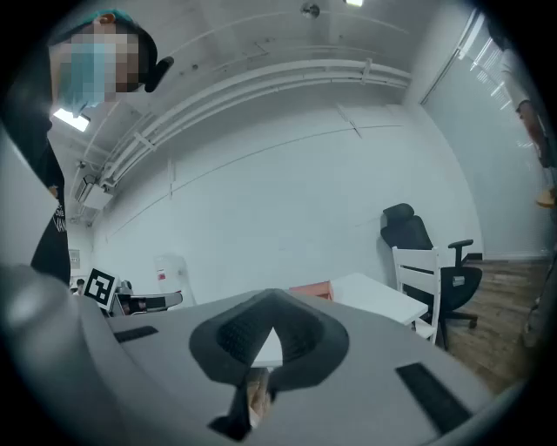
**Question:** depth from camera for the spot located at (311, 290)
**Answer:** It's roughly 0.63 m from the lens.

**Question:** Which object, the surface at (326, 127) or the surface at (195, 125), has more distance to the camera?
**Answer:** I'd go with the surface at (195, 125).

**Question:** Tell me the distance between the surface at (359, 302) and the spot located at (311, 290).
**Answer:** Somewhere around 0.24 m.

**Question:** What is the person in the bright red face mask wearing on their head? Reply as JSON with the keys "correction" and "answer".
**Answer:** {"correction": "The face mask is light blue, not bright red.", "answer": "Something dark, which looks like a cap or headset."}

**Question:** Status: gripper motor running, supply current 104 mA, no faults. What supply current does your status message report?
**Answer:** 104 mA

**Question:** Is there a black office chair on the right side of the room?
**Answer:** Yes, there is.

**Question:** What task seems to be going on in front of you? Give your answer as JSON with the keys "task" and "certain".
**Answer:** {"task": "Unclear; no object is plainly being handled, and a masked person is standing nearby, perhaps setting up or operating the gripper.", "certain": false}

